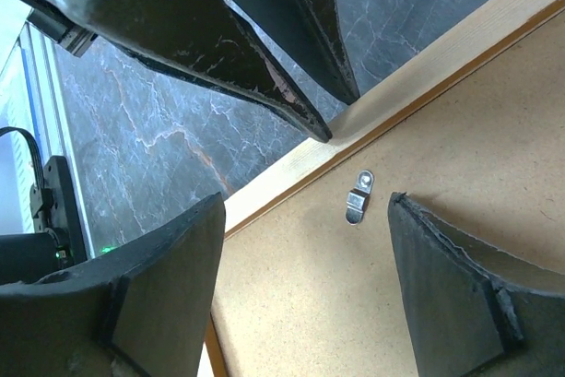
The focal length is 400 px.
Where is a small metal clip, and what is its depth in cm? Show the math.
Pixel: (359, 193)
Endpoints: (350, 223), (366, 171)
Size in pixels = sqrt((366 - 350)**2 + (223 - 171)**2) = 54 px
Physical size ~ 2.3 cm
Distance from the camera = focal length * physical size / size in pixels = 400 * 2.3 / 54 = 17.0 cm
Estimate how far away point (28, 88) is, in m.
0.445
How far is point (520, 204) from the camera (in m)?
0.129
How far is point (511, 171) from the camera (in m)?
0.131
